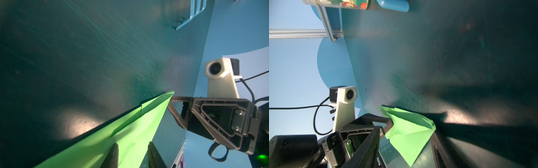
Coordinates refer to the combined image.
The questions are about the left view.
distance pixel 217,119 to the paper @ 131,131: 12.7 cm
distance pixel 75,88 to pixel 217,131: 17.3 cm
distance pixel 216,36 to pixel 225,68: 40.3 cm
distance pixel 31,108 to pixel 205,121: 17.4 cm
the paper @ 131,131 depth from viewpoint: 10.7 cm
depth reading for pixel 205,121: 12.8 cm
